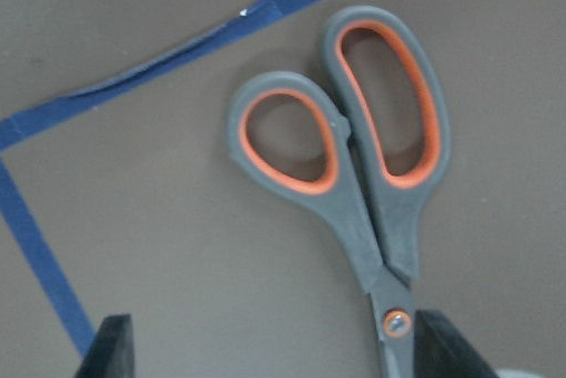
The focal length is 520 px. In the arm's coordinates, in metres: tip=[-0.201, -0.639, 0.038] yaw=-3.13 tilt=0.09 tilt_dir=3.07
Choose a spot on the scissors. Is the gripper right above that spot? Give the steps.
Scissors: at (370, 204)
Where the gripper would land: (253, 279)
Gap right in the picture ≈ 0.043 m
Gap up in the picture ≈ 0.029 m
Picture right, in the arm's axes = (cos(yaw), sin(yaw)) = (cos(-3.13), sin(-3.13)) = (-1.000, -0.012)
Picture up, in the arm's axes = (-sin(yaw), cos(yaw)) = (0.012, -1.000)
Move = gap right × picture right + gap up × picture up = 0.043 × (-1.000, -0.012) + 0.029 × (0.012, -1.000) = (-0.043, -0.030) m
Target = tip + move = (-0.201, -0.639) + (-0.043, -0.030) = (-0.244, -0.669) m
Distance to move = √((-0.043)² + (-0.030)²) = 0.052 m
Lined up (within 0.02 m)? 0.052 ≥ 0.02, so no
